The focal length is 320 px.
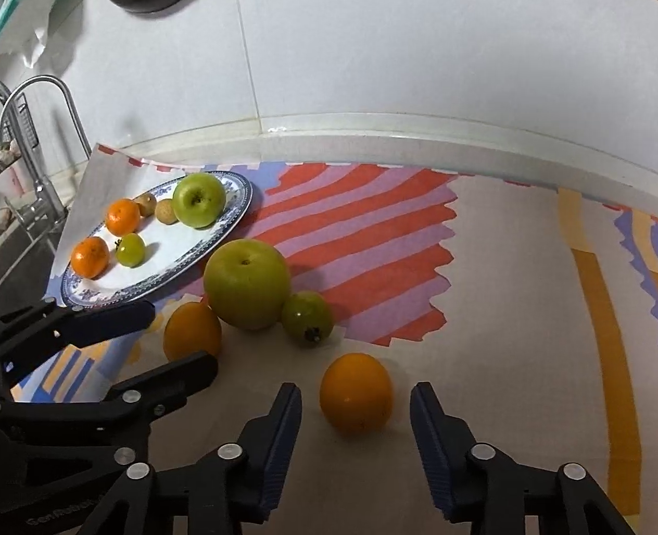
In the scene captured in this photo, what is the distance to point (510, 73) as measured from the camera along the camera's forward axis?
20.7 centimetres

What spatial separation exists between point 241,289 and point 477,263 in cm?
14.9

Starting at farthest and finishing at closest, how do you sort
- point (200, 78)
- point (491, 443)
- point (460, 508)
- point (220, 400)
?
point (200, 78)
point (220, 400)
point (491, 443)
point (460, 508)

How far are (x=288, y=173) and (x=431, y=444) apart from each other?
29.8cm

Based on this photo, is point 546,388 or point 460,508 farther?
point 546,388

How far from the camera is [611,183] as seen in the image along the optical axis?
0.679 ft

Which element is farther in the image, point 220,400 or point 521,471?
point 220,400

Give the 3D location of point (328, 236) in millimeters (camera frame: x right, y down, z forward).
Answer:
(0, -23, 240)

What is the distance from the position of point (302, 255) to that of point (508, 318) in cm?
14.3

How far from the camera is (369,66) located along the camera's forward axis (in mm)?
254

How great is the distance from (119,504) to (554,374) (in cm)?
18.8

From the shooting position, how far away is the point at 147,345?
18.3 cm

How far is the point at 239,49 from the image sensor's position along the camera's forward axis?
10.87 inches

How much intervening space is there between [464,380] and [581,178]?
235mm

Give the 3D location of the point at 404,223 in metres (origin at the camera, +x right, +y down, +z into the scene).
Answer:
(0.058, -0.035, 0.242)

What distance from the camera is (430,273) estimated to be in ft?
0.649

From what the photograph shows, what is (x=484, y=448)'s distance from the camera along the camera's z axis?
0.067 meters

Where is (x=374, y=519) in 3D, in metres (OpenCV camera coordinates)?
(0.016, 0.099, 0.097)

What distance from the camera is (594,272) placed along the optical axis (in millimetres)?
178

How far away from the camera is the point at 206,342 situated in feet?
0.507

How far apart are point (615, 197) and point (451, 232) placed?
0.188 metres

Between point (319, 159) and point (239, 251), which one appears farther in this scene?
point (319, 159)

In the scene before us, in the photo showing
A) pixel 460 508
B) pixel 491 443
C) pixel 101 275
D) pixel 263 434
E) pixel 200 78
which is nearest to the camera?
pixel 460 508
